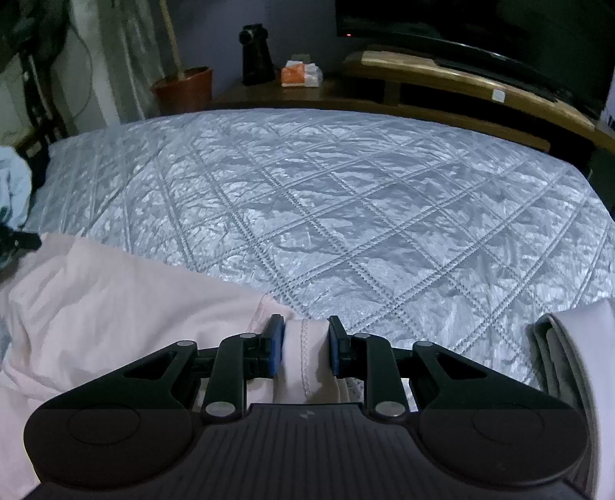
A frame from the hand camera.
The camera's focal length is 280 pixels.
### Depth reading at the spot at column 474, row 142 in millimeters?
319

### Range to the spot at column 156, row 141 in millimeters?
370

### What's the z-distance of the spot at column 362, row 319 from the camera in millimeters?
173

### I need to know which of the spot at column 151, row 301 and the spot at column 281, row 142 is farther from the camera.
spot at column 281, row 142

